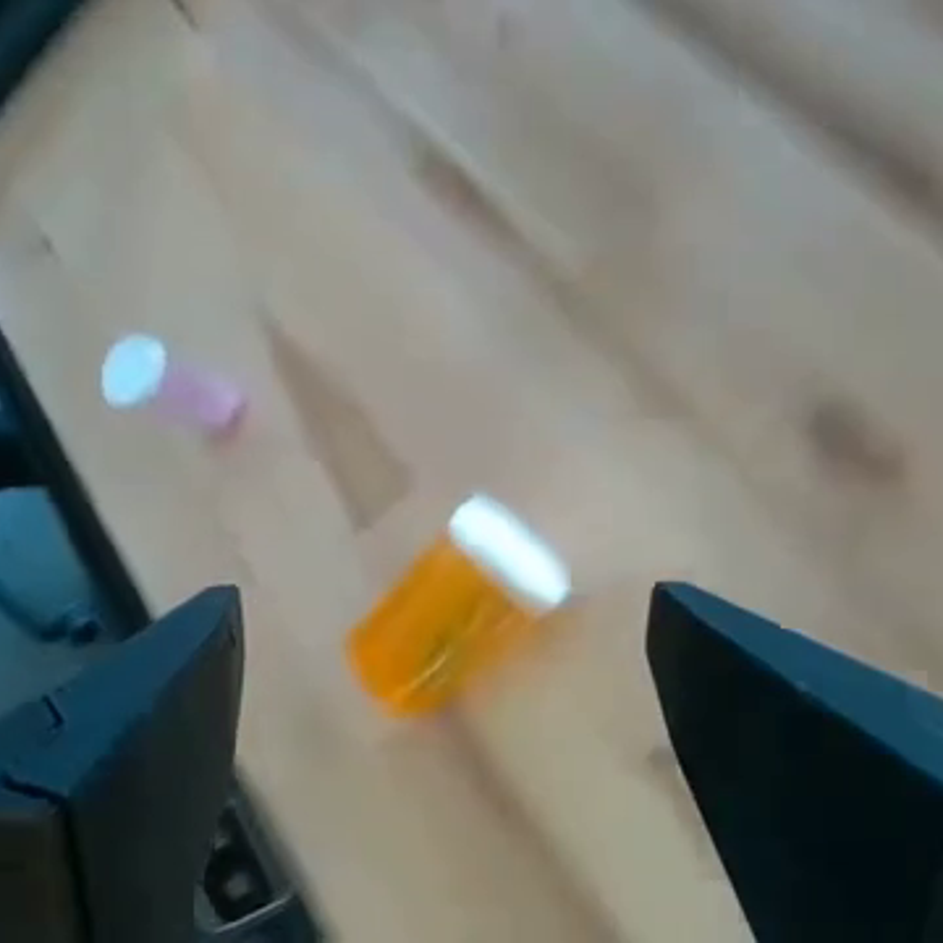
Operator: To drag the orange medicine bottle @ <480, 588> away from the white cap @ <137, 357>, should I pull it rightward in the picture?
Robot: yes
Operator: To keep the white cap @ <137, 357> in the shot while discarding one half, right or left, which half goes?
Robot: right
